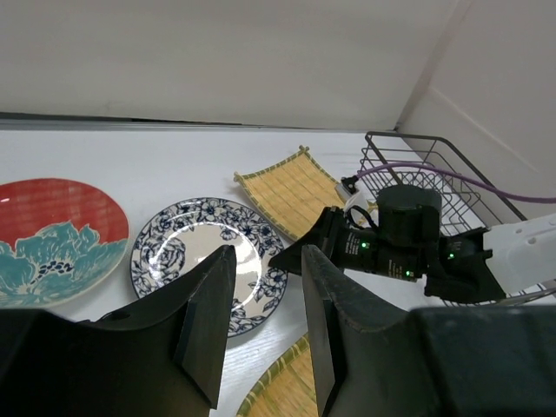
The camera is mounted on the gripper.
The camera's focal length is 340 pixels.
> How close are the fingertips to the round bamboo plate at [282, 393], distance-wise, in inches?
12.3
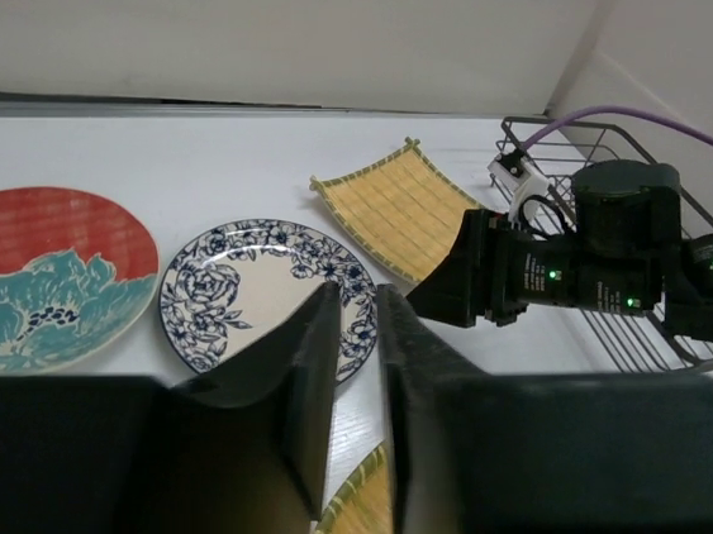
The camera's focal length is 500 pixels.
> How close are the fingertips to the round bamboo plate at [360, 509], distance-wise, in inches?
11.9
